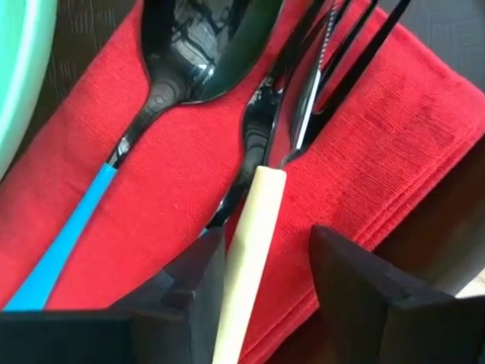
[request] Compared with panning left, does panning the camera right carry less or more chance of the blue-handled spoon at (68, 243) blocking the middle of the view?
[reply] less
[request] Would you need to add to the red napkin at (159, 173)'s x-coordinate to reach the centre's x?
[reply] yes
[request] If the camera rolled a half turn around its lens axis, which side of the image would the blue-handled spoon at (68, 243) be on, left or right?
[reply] right
